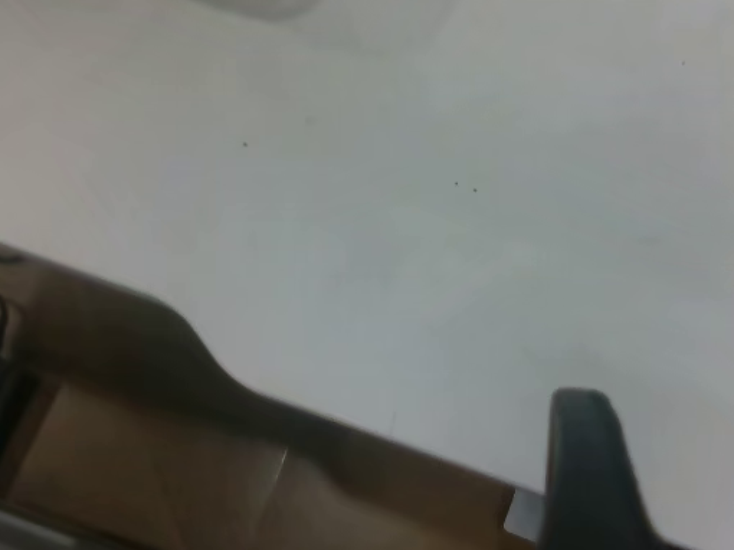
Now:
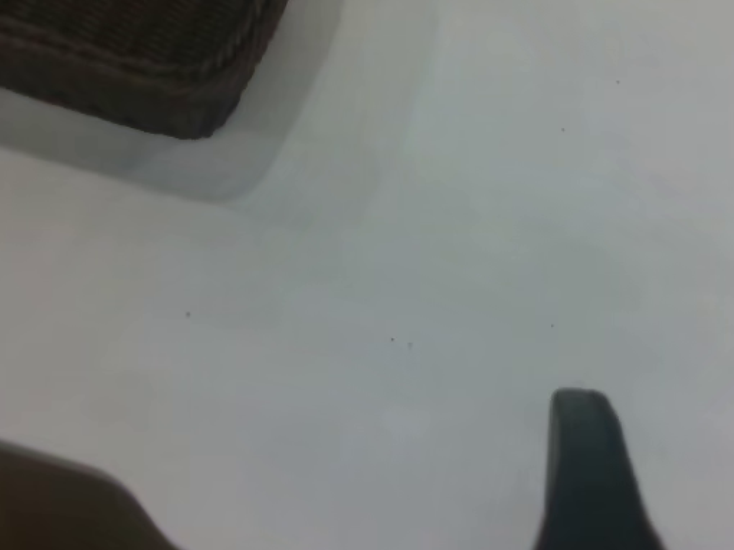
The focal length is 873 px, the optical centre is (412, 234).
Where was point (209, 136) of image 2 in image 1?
out of view
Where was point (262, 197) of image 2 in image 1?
[324, 17]
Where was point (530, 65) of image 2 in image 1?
out of view
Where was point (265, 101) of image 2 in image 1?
out of view
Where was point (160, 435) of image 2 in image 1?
[217, 265]
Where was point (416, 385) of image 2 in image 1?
[478, 229]
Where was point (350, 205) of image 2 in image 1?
[418, 29]
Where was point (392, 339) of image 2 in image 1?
[456, 179]
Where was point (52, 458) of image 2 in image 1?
[111, 281]
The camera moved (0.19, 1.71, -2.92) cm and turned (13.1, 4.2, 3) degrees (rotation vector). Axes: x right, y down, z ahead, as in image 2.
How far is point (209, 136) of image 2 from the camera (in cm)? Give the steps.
In image 1: out of view, so can't triangulate
Estimated depth ~ 51.9 cm
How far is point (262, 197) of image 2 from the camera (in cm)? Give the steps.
In image 1: (324, 17)
Lens distortion: small
With the camera's turn undone = (324, 17) rotated by (-13.1, -4.2, -3) degrees = (256, 226)
Shift in y = 226 - 197 = 29 px
Pixels from centre = 226 - 234 = -8 px
Depth = (focal length * move down - pixels from centre * move ahead) / shift = (873 * 1.71 - (-8) * (-2.92)) / 29 = (1492.83 - 23.36) / 29 = 1469.47 / 29 = 50.7 cm
